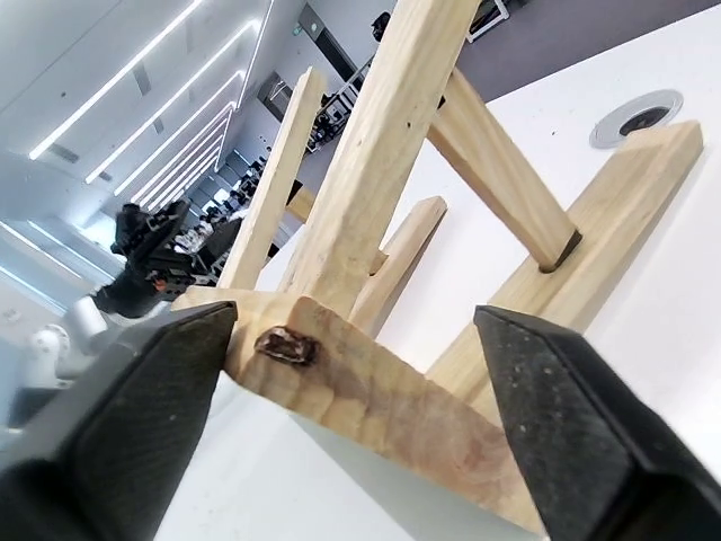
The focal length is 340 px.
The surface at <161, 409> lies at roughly 6.6 centimeters from the camera.
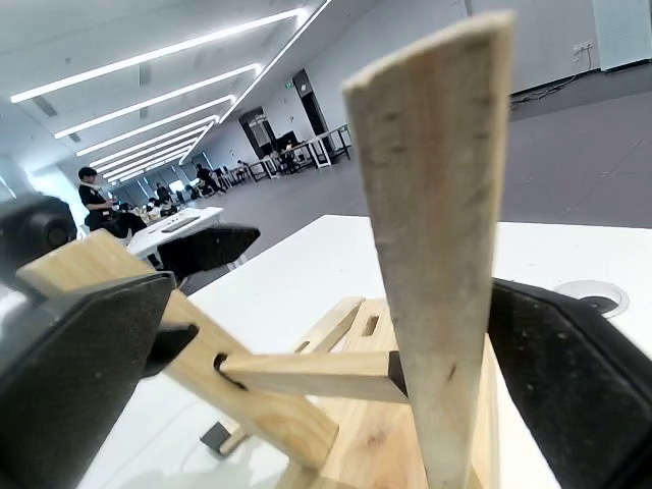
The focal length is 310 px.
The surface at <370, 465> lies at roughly 20.5 centimeters from the camera.
